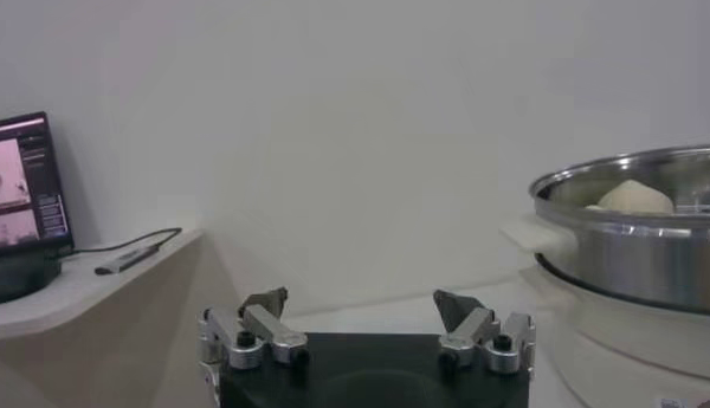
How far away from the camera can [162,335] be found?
76.6cm

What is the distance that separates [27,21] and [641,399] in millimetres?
1011

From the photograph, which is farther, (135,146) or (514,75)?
(135,146)

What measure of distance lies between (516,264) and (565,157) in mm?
199

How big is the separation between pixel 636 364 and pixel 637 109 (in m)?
0.466

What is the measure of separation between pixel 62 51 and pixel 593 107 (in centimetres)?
91.6

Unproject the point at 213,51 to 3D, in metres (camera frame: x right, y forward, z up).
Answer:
(-0.242, 0.657, 0.261)

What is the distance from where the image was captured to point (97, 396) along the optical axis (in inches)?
31.66

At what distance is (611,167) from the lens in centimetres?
47.6

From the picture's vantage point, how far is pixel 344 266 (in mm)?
714

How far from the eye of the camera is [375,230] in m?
0.697

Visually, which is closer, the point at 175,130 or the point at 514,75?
the point at 514,75

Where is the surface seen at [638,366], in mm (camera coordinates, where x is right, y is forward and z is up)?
(240, 331, -137)

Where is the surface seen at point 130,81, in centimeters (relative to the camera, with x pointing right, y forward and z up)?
(-39.7, 67.5, 21.7)

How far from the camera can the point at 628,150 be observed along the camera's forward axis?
0.641 m

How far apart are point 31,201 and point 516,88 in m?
0.875

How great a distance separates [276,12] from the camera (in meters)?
0.640

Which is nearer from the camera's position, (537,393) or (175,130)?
(537,393)

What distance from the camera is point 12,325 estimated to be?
39.7 centimetres

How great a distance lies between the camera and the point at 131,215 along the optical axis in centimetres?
72.1

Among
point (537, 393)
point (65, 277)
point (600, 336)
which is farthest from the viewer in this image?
point (65, 277)

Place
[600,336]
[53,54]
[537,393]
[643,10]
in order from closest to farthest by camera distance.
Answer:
[600,336] → [537,393] → [643,10] → [53,54]

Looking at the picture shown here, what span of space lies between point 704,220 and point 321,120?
0.521 m
